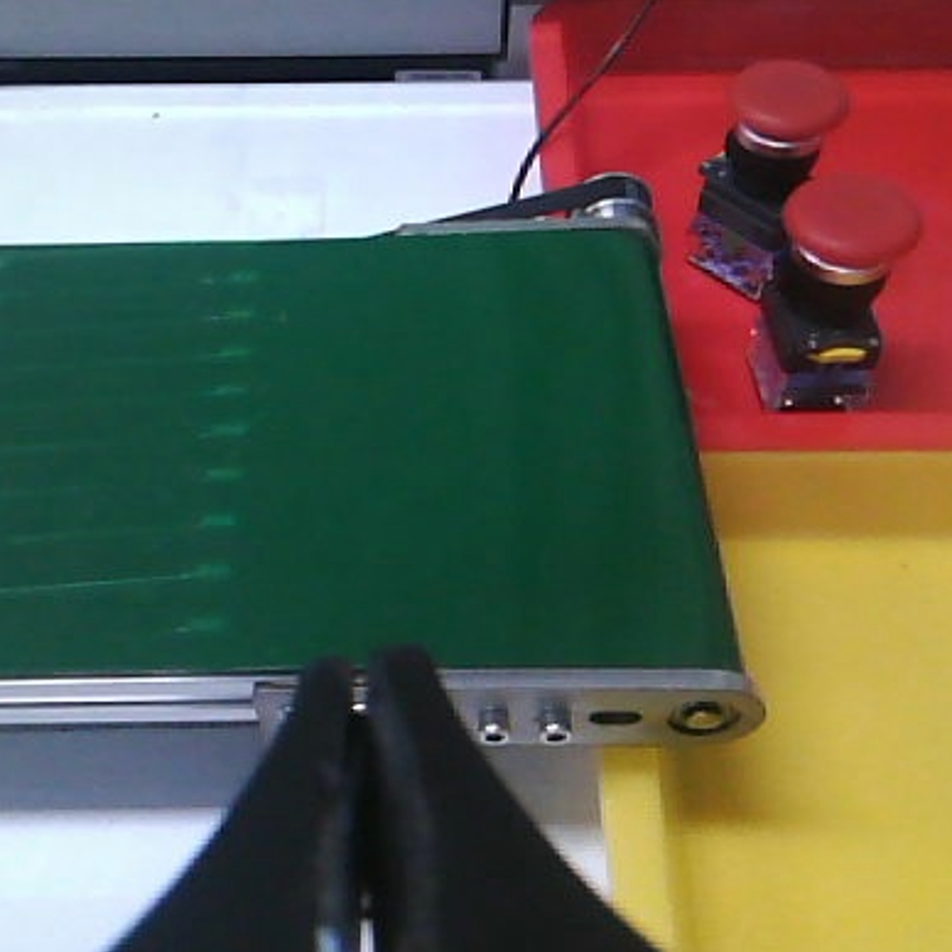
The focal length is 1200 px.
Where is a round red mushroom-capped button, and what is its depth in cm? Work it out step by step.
Location: (791, 101)
Opposite edges: (732, 100), (847, 100)
Size in the image = 847 − 732 = 115 px
True size ≈ 3.6 cm
Distance from the camera = focal length × true size ÷ size in the image = 1200 × 3.6 ÷ 115 = 37.6 cm
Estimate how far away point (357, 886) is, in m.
0.083
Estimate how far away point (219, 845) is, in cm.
8.0
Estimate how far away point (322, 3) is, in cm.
52.6
